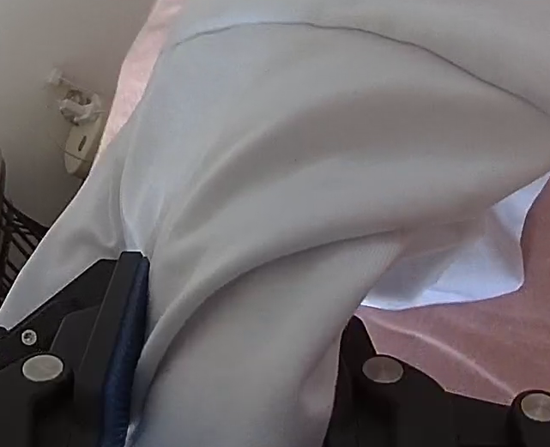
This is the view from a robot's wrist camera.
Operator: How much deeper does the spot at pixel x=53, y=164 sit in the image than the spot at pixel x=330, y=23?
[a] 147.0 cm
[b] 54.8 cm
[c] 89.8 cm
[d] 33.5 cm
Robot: a
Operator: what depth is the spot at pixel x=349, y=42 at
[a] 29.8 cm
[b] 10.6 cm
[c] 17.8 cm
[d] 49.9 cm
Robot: b
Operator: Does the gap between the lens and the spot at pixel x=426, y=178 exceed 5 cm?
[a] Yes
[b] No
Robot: a
